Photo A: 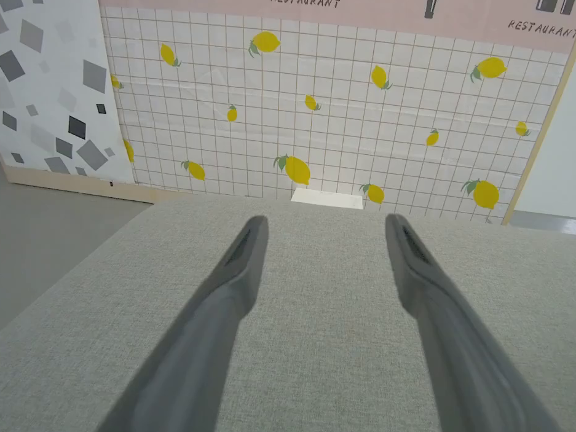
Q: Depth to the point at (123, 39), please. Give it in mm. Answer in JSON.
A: {"value_mm": 833}
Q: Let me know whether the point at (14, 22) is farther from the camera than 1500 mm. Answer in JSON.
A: {"value": false}
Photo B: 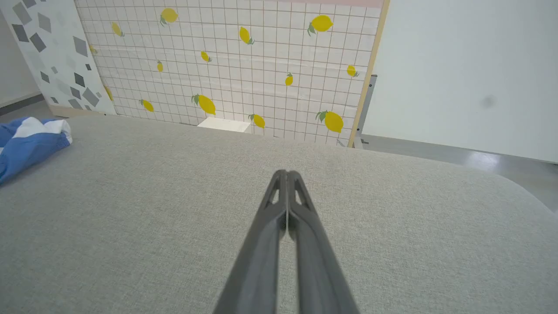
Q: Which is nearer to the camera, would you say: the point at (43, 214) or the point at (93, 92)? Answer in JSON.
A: {"value": "point at (43, 214)"}
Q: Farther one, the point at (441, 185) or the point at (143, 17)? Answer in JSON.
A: {"value": "point at (143, 17)"}
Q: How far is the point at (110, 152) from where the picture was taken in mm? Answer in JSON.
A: {"value_mm": 377}
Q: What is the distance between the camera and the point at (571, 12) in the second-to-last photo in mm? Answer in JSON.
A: {"value_mm": 604}
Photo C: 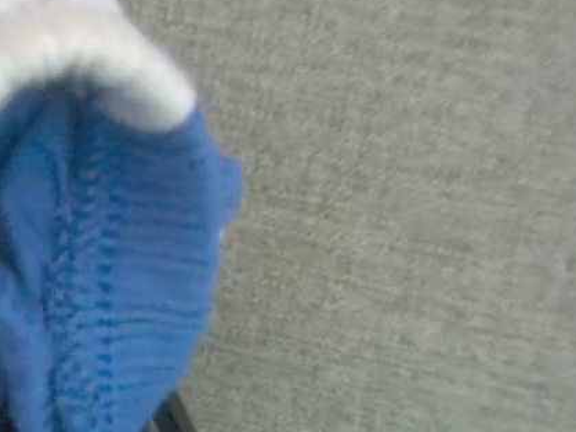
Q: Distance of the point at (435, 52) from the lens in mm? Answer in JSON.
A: {"value_mm": 108}
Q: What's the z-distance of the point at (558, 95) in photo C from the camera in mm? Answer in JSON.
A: {"value_mm": 111}
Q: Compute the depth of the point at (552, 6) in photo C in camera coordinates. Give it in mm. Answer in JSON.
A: {"value_mm": 112}
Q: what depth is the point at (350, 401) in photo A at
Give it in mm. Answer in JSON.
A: {"value_mm": 201}
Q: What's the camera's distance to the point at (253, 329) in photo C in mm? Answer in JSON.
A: {"value_mm": 98}
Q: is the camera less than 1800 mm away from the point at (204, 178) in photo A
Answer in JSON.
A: {"value": true}
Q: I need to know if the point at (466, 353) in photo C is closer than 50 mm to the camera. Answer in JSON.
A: {"value": false}
